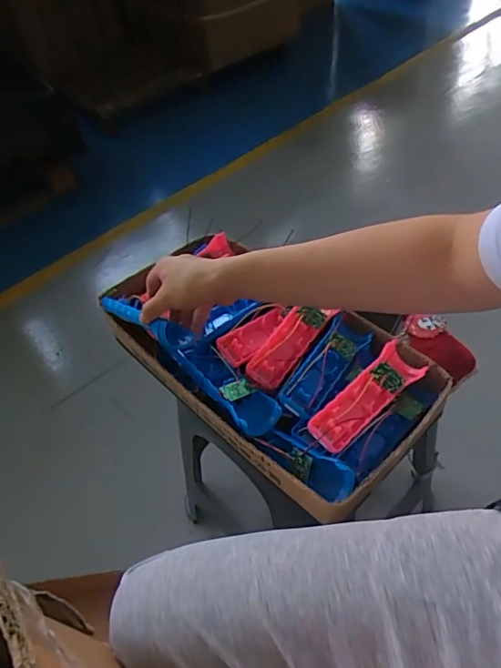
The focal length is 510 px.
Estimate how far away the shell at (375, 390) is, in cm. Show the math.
Edge pixels: (320, 444), (404, 361)
Physical span ≈ 13.1 cm
Apparent span = √((404 - 320)² + (444 - 361)²) = 118 px
Distance = focal length · physical span / apparent span = 510 · 13.1 / 118 = 56.6 cm
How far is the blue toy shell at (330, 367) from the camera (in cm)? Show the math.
Edge pixels: (366, 329), (298, 418)
Physical span ≈ 13.3 cm
Apparent span = √((366 - 298)² + (418 - 329)²) = 112 px
Distance = focal length · physical span / apparent span = 510 · 13.3 / 112 = 60.6 cm
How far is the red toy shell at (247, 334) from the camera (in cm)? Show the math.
Edge pixels: (219, 353), (285, 314)
Physical span ≈ 9.8 cm
Apparent span = √((285 - 219)² + (353 - 314)²) = 77 px
Distance = focal length · physical span / apparent span = 510 · 9.8 / 77 = 64.9 cm
